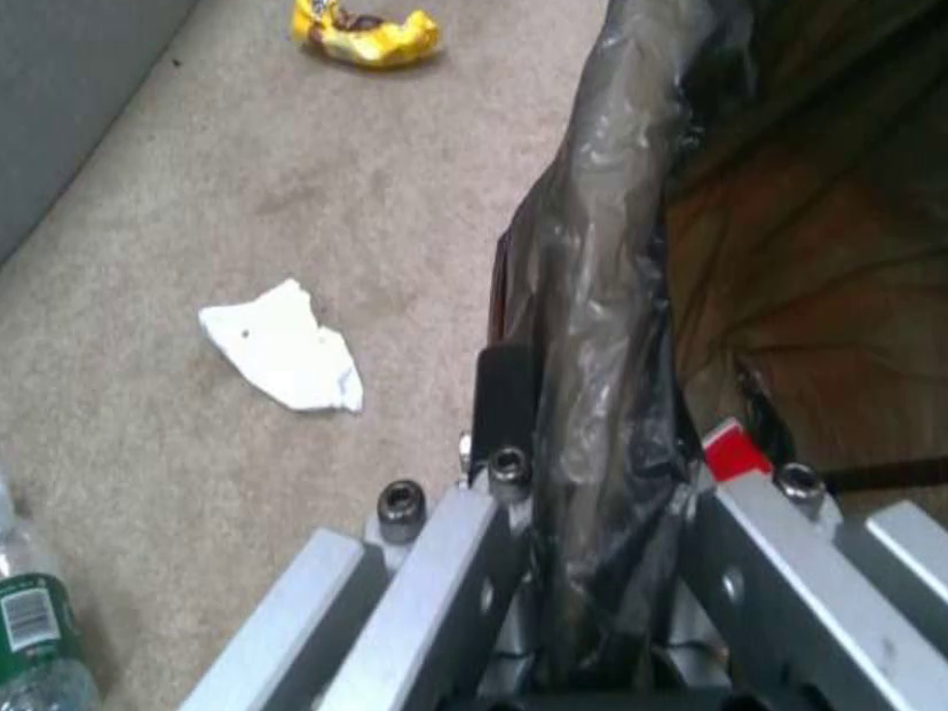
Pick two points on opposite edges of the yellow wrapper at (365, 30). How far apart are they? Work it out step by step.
Actual size ≈ 17.0 cm
Endpoints: (295, 11), (435, 50)
Apparent size = √((435 - 295)² + (50 - 11)²) = 145 px
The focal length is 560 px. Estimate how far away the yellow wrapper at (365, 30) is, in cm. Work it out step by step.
Depth = focal length · actual size / apparent size = 560 · 17.0 / 145 = 65.7 cm
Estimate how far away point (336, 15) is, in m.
0.66
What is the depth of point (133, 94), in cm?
61.7
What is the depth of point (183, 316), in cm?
47.2
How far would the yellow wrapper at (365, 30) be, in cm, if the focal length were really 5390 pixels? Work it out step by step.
Depth = focal length · actual size / apparent size = 5390 · 17.0 / 145 = 631.9 cm
